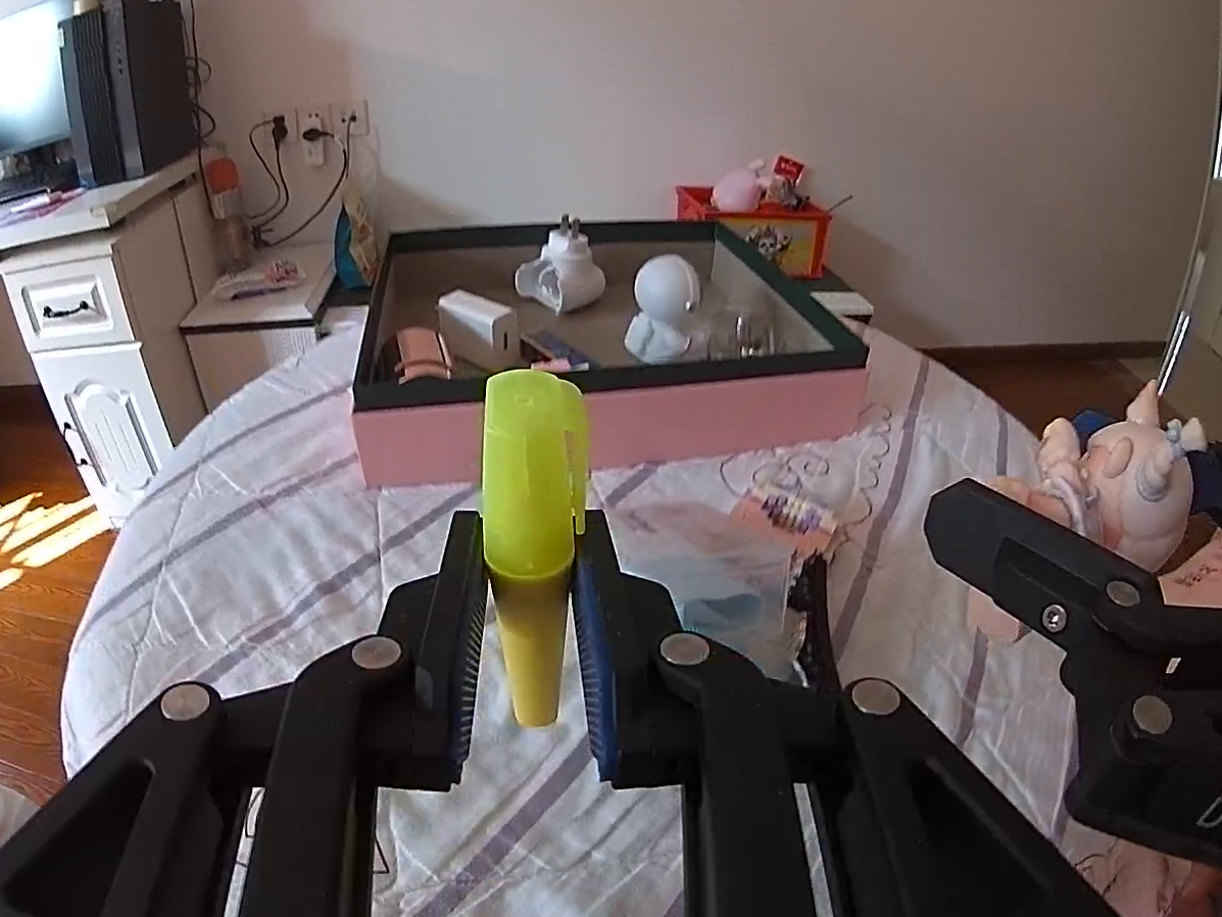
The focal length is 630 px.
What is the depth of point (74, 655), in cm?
20.6
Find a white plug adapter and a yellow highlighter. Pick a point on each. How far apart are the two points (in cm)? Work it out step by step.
White plug adapter: pixel (563, 275), depth ≈ 46.0 cm
Yellow highlighter: pixel (532, 504), depth ≈ 10.0 cm
Gap in the image plane ≈ 9.5 cm
Depth gap = 46.0 − 10.0 = 36.0 cm
Straight-line distance = √(gap in the image plane² + depth gap²) = √(9.5² + 36.0²) = 37.2 cm
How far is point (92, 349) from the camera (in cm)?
98.2
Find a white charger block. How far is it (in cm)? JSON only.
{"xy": [478, 331], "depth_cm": 39.1}
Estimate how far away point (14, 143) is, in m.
1.10
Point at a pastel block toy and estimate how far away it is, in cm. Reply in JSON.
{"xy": [792, 510], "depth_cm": 26.1}
